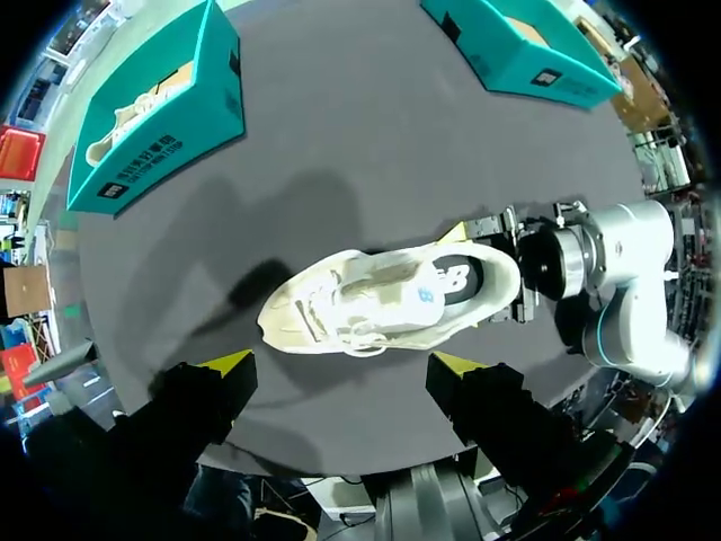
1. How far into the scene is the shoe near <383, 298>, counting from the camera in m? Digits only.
0.212
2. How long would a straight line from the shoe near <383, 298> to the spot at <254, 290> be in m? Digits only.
0.189
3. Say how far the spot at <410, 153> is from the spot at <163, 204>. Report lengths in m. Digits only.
0.404
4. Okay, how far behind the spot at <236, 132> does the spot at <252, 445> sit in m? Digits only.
0.049
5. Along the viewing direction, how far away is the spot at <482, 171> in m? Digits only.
0.281
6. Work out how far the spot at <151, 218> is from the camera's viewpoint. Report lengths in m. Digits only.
0.308
